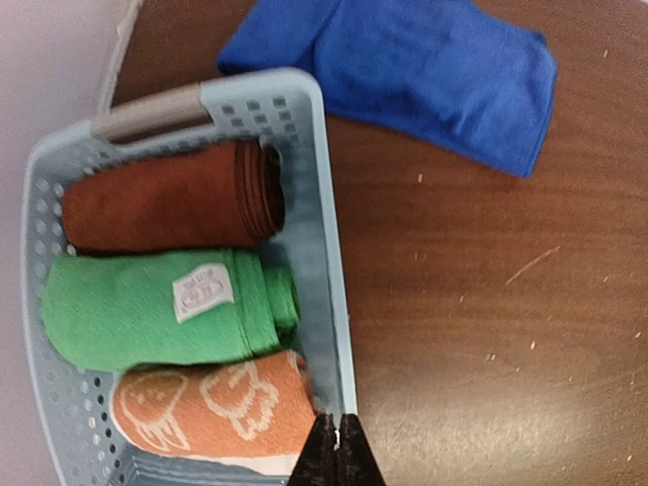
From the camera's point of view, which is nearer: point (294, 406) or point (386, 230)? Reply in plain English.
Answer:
That would be point (294, 406).
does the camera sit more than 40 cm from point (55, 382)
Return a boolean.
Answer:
False
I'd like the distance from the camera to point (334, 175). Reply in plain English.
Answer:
I'd estimate 23.9 cm.
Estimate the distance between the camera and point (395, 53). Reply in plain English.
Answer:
It's roughly 22.5 cm from the lens.
